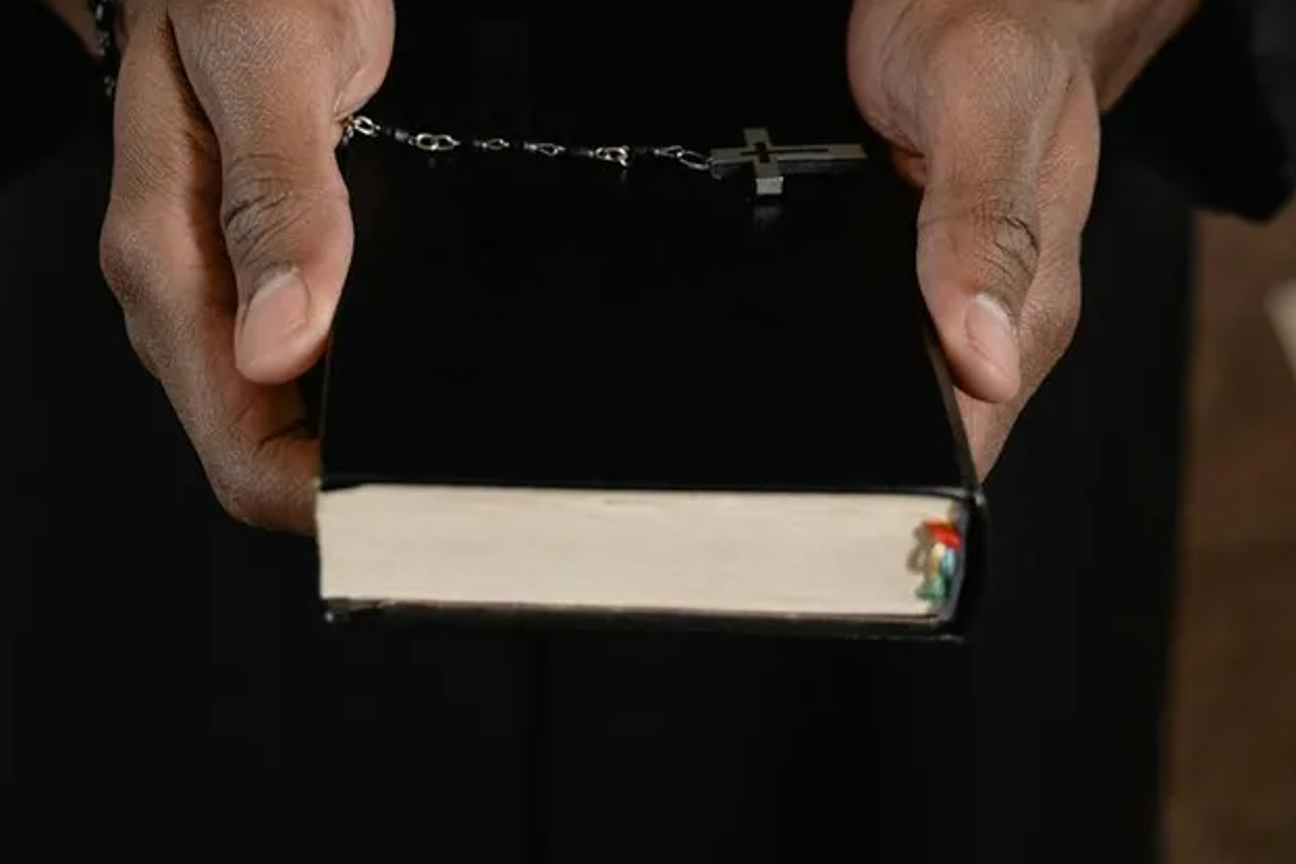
(1) Distance of the metal cross pendant from the lens?
(a) 356.1cm
(b) 175.4cm
(c) 86.4cm
Solution: c
(2) Work out how far the bible is from the camera's viewpoint.
(a) 130.3cm
(b) 80.4cm
(c) 211.1cm
(d) 342.1cm
Solution: b
(3) the depth at the rosary at pixel <422, 140>?
(a) 87.3cm
(b) 60.5cm
Solution: a
(4) How much distance lies between the bible at pixel <634, 379> and the point at <835, 175>, point to point?
(a) 19.3cm
(b) 8.9cm
(c) 4.1cm
Solution: b
(5) Depth reading at the point at <1292, 25>?
(a) 96.4cm
(b) 160.3cm
Solution: a
(6) Depth to the point at <428, 158>, please.
(a) 49.9cm
(b) 87.0cm
Solution: b
(7) How far is the point at <568, 331> from me, looking through this camera?
(a) 81.9cm
(b) 171.0cm
Solution: a
